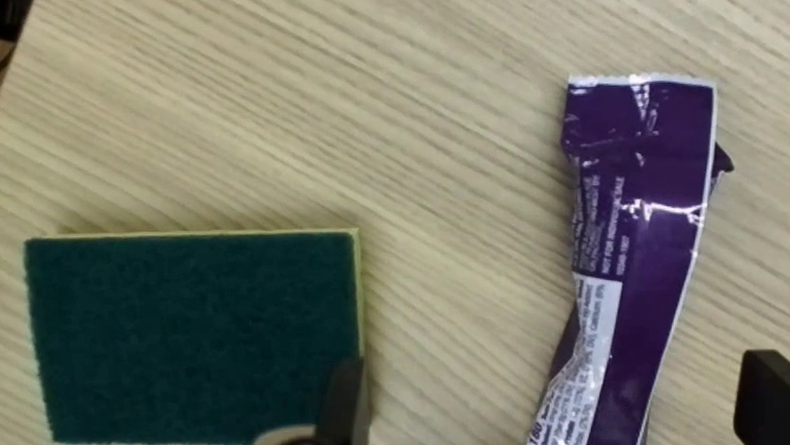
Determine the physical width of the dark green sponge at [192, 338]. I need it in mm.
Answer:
69 millimetres.
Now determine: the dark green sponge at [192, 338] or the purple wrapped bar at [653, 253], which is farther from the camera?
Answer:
The dark green sponge.
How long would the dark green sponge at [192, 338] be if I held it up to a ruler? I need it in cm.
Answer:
11.1 centimetres.
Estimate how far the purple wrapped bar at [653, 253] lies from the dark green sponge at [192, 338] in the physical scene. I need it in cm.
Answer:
14.2 centimetres.
